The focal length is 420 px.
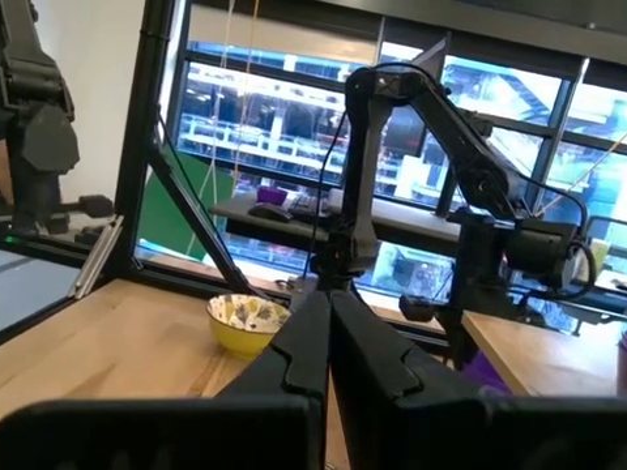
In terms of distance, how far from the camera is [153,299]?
654mm

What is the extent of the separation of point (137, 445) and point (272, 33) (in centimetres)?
359.3

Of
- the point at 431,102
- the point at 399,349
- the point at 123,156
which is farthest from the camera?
the point at 123,156

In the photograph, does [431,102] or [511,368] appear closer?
[511,368]

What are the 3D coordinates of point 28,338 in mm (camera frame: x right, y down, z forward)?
(-330, 120, 466)

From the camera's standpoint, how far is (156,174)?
70.4cm

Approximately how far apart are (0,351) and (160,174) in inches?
13.85

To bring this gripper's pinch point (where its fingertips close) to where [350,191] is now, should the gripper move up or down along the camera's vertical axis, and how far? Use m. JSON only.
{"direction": "up", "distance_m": 0.087}

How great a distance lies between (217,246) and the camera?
0.716 meters

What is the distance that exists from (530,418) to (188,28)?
371.6 centimetres

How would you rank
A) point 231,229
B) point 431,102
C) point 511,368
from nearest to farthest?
point 511,368 < point 431,102 < point 231,229

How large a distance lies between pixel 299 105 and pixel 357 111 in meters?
2.805

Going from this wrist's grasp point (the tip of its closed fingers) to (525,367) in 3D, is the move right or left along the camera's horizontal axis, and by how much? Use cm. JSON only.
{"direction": "right", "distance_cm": 16.7}

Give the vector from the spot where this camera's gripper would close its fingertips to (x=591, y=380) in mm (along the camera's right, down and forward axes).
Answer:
(223, 101, 248)

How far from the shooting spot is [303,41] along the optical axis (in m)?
3.256

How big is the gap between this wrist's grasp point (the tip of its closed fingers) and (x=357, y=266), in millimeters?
574

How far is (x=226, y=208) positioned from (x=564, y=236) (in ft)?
3.016

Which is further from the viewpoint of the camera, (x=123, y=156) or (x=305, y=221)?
(x=305, y=221)

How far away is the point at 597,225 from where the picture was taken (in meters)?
3.361

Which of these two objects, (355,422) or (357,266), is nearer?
(355,422)

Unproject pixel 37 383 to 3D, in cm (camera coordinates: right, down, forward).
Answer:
(-27.3, 14.6, 39.8)

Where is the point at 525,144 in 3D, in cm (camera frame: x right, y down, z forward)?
(170.8, -73.5, 349.5)

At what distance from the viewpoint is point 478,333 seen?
41.6 centimetres

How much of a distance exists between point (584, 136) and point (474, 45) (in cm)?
113.4

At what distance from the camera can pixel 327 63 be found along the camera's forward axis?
3281 millimetres

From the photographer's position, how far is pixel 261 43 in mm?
3256

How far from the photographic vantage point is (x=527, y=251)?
51.5 cm
